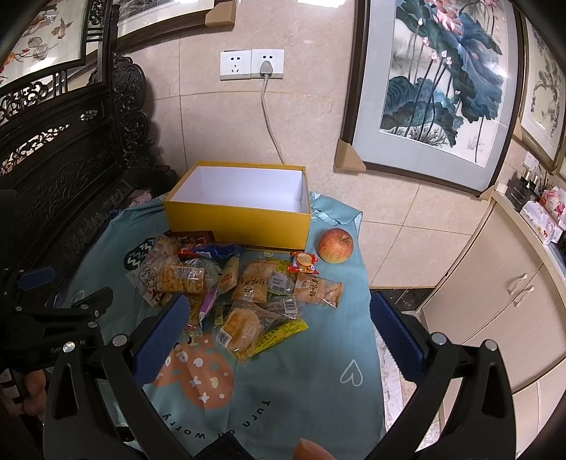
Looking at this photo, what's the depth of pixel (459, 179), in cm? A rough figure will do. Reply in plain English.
Relative to the camera, pixel (459, 179) sits at a depth of 57 cm.

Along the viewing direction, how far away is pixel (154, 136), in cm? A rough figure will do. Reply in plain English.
The range from the camera to pixel (154, 136) is 58 cm.

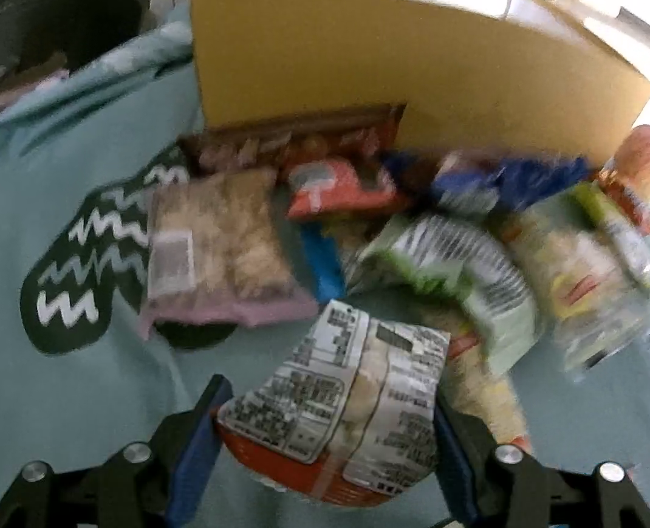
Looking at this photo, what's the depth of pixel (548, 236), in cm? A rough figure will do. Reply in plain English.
Relative to the camera, pixel (548, 236) sits at a depth of 17 cm.

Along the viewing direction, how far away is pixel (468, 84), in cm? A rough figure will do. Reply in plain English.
The range from the camera to pixel (468, 84) is 19 cm.

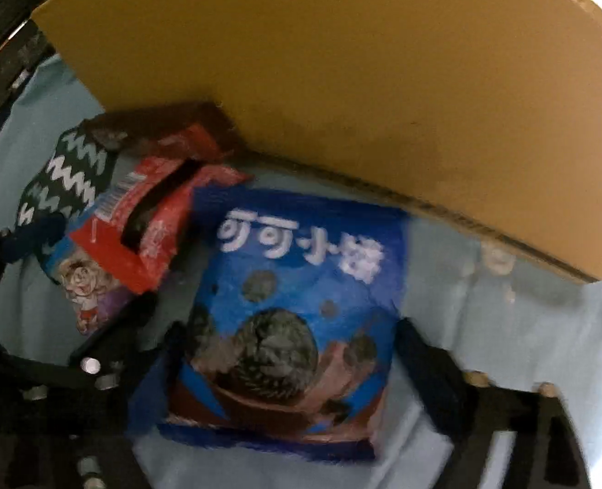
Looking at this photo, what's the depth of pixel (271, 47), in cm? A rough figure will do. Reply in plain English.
Relative to the camera, pixel (271, 47) sits at a depth of 7 cm.

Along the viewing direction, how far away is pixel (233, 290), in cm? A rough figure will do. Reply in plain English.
The range from the camera to pixel (233, 290) is 10 cm.

